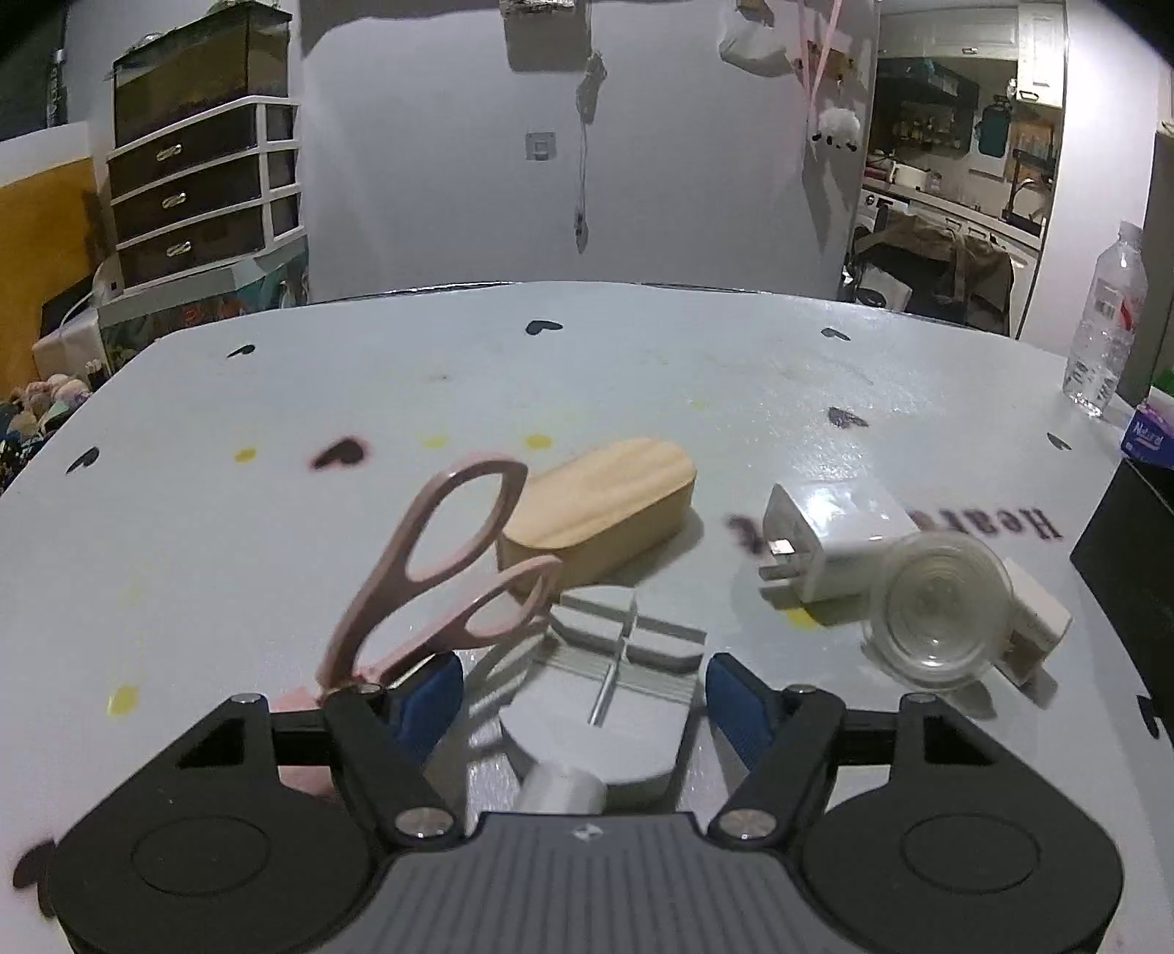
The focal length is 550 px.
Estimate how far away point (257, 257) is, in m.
0.690
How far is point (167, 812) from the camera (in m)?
0.049
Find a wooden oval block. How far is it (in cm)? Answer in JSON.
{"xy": [621, 498], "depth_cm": 19.7}
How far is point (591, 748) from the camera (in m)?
0.125
